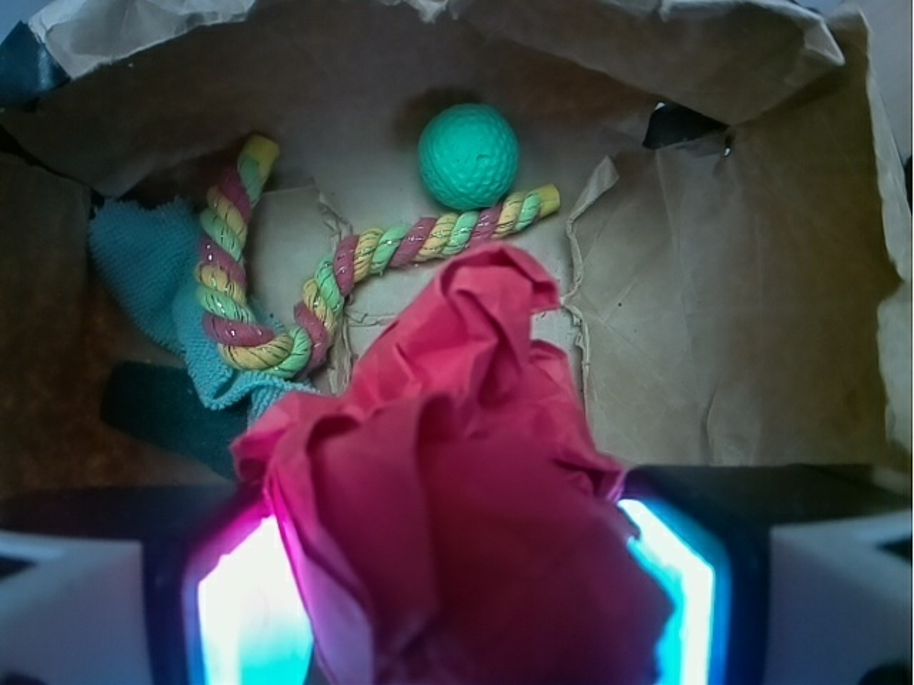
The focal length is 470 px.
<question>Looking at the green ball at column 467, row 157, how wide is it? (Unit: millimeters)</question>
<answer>42 mm</answer>
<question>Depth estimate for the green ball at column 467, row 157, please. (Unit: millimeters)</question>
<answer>187 mm</answer>
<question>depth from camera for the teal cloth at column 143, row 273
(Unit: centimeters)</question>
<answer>19.3 cm</answer>
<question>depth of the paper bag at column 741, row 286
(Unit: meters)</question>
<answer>0.194 m</answer>
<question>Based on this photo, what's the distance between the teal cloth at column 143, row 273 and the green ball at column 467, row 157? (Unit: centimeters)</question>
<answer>14.3 cm</answer>
